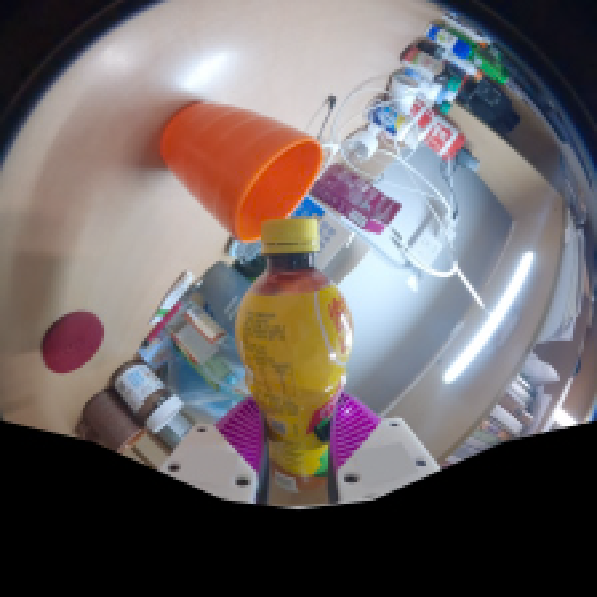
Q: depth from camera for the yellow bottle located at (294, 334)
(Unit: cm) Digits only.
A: 7.9
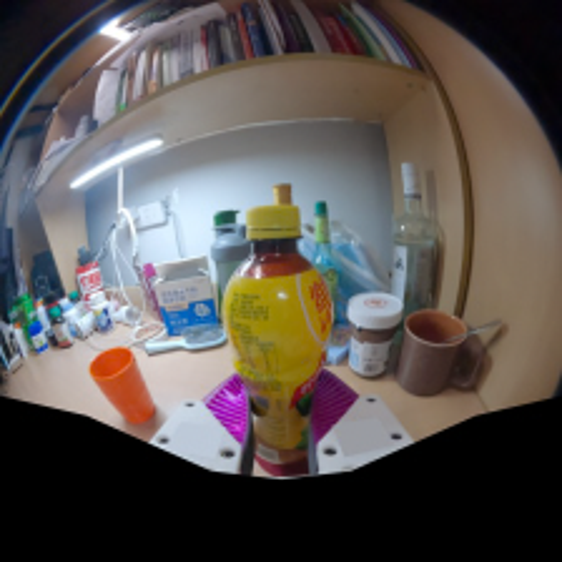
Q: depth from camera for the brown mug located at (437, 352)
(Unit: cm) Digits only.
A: 19.5
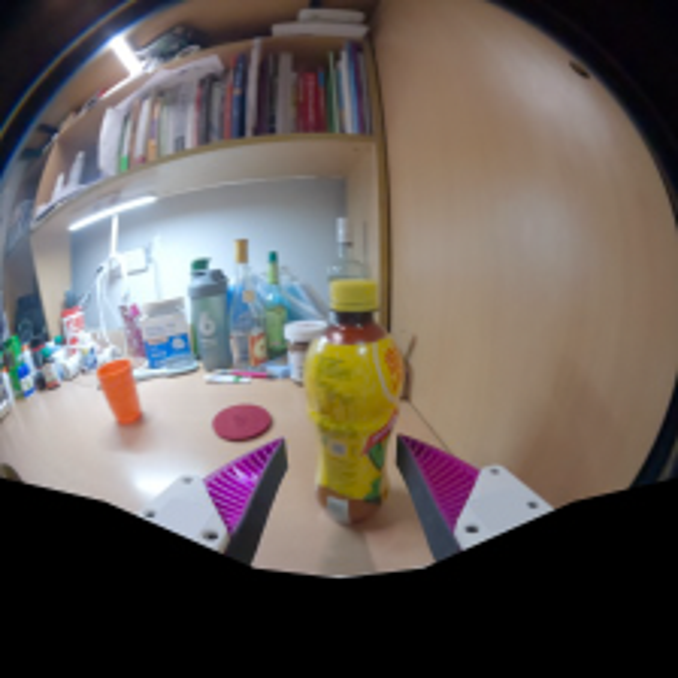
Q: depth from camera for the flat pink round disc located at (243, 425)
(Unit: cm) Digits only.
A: 34.7
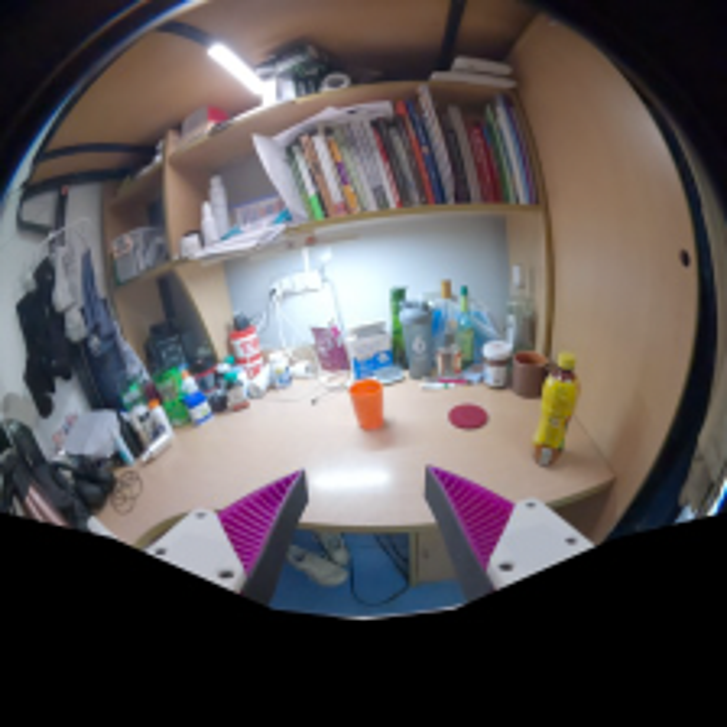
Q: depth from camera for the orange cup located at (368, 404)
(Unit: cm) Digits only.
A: 59.9
